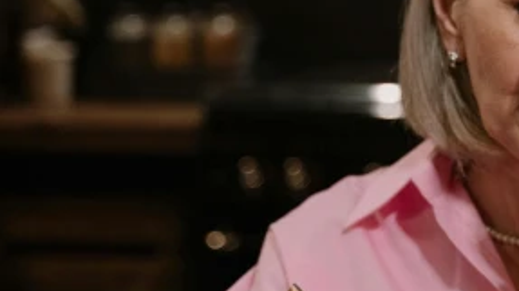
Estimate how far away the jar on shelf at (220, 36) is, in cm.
474.2
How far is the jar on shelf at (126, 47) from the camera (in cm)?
471.1
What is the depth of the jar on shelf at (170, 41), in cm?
470.3
